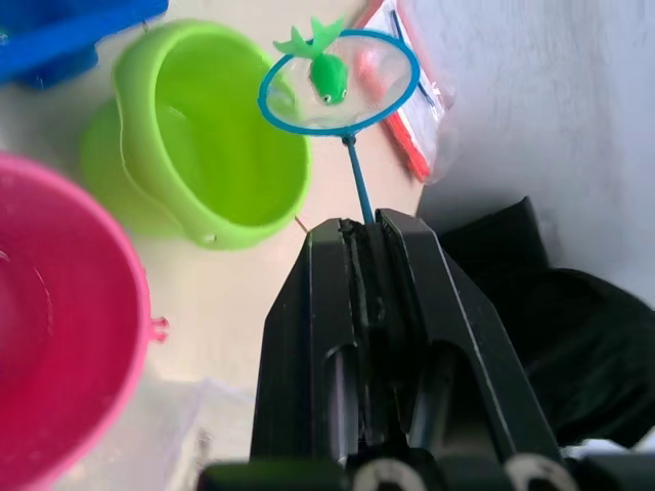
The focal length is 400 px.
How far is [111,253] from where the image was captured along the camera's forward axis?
6.43 inches

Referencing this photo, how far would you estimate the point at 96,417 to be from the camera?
14.8 cm

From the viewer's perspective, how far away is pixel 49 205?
14.9 cm

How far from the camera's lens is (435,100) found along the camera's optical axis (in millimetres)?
688

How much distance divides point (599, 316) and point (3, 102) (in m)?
0.944

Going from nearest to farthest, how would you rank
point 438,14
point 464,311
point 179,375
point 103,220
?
point 464,311 < point 103,220 < point 179,375 < point 438,14

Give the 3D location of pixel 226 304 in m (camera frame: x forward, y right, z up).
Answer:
(0.285, -0.072, -0.044)

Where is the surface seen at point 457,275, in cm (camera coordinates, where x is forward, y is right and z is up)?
(6.7, 2.2, -0.6)

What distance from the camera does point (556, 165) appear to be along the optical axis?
848 mm

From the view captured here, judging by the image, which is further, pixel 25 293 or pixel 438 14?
pixel 438 14

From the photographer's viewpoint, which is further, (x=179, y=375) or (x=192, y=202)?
(x=179, y=375)

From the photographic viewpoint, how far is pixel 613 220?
883 mm

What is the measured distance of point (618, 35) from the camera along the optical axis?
653mm

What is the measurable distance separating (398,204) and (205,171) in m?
0.320

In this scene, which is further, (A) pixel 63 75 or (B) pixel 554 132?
(B) pixel 554 132

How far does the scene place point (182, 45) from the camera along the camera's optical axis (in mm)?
194

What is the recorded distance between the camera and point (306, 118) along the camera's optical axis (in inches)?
7.12

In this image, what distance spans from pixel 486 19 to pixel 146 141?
2.358ft

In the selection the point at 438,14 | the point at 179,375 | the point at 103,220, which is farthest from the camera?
the point at 438,14

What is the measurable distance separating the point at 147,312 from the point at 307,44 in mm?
141

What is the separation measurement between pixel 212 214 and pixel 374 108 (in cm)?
8.7

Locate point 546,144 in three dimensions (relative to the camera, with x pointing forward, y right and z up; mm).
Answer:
(826, 454, 204)

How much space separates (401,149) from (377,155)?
0.075 metres
